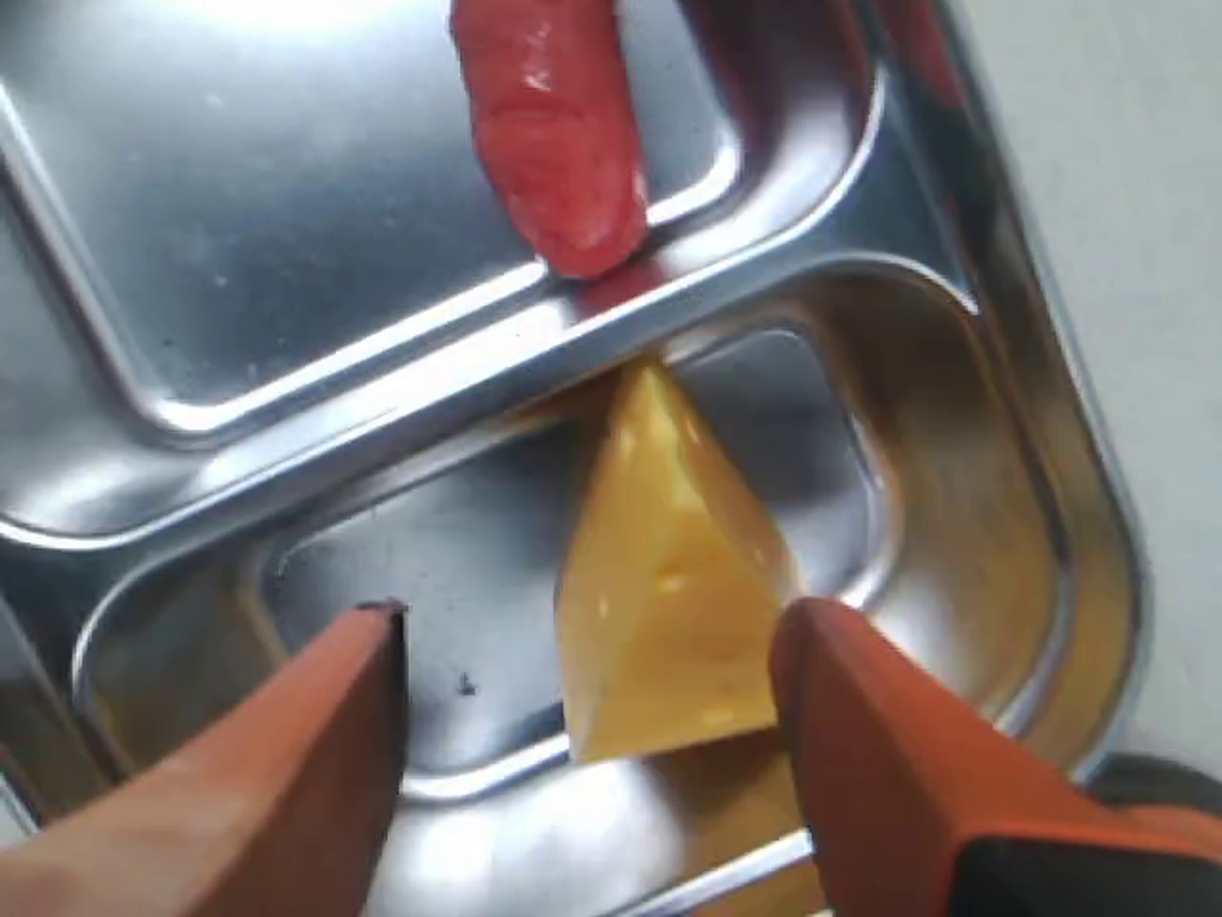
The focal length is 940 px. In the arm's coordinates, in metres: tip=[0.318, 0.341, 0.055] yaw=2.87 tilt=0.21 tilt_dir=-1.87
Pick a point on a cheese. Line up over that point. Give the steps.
Cheese: pixel (667, 575)
Where the gripper would land: (601, 612)
Gap right in the image ~ 0.009 m
Gap up in the image ~ 0.008 m
Image right, in the arm's axes = (cos(yaw), sin(yaw)) = (cos(2.87), sin(2.87)) = (-0.963, 0.268)
Image up, in the arm's axes = (-sin(yaw), cos(yaw)) = (-0.268, -0.963)
Move = gap right * image right + gap up * image up = 0.009 * (-0.963, 0.268) + 0.008 * (-0.268, -0.963) = (-0.011, -0.005) m
Goal = tip + move = (0.318, 0.341) + (-0.011, -0.005) = (0.307, 0.336) m
Length of the move = sqrt((-0.011)**2 + (-0.005)**2) = 0.012 m
Lined up to begin with (within 0.02 m)? 0.012 < 0.02, so yes
